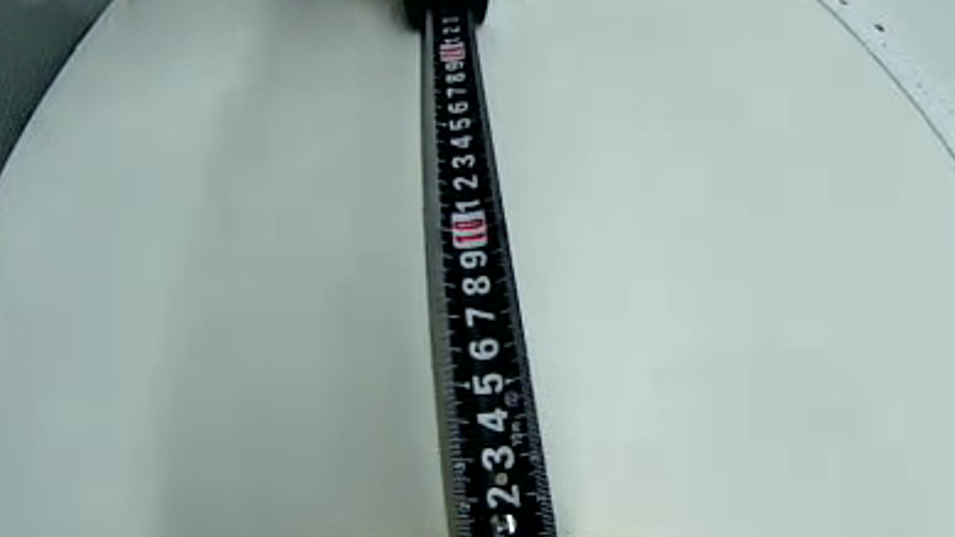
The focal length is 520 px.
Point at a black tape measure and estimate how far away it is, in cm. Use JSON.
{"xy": [493, 456], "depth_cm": 12.2}
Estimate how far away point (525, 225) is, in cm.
17.8
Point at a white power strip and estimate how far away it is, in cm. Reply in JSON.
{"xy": [887, 50], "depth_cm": 26.8}
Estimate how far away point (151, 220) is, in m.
0.178
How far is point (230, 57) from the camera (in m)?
0.232
